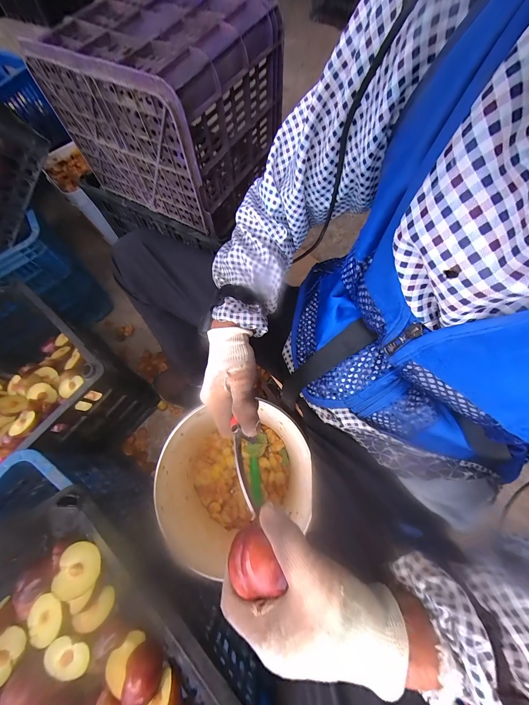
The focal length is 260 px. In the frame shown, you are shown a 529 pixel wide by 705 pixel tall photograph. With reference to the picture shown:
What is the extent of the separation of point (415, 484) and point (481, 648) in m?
0.168

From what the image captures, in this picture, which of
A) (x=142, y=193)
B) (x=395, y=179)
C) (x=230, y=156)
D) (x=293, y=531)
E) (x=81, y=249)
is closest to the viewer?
(x=395, y=179)

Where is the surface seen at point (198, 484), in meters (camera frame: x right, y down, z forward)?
(-0.154, 0.303, 0.618)

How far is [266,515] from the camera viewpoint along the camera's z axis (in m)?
0.225

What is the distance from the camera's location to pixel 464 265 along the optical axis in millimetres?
121

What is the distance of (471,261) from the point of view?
0.118 metres

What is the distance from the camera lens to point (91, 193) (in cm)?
68.7

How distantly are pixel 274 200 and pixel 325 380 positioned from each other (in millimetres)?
225

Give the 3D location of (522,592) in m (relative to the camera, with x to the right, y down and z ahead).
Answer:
(0.180, 0.168, 0.200)

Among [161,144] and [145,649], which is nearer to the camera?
[145,649]

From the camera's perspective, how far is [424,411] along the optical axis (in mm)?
286

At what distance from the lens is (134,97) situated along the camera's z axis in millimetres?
375

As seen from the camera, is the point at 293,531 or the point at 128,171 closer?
the point at 293,531

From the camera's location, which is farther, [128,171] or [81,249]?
[81,249]

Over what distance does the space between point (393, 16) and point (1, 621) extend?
723mm

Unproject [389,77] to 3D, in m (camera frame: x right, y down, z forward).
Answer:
(0.078, -0.173, 0.160)

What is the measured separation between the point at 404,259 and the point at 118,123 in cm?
56.3

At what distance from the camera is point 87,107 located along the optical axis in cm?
43.5

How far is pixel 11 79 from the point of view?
2.700ft

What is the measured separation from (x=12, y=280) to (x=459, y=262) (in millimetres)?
809

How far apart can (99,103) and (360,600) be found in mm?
728

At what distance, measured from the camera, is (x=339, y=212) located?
1.068 ft

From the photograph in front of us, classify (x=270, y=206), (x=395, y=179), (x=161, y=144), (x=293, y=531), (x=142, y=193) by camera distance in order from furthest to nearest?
(x=142, y=193), (x=161, y=144), (x=270, y=206), (x=293, y=531), (x=395, y=179)
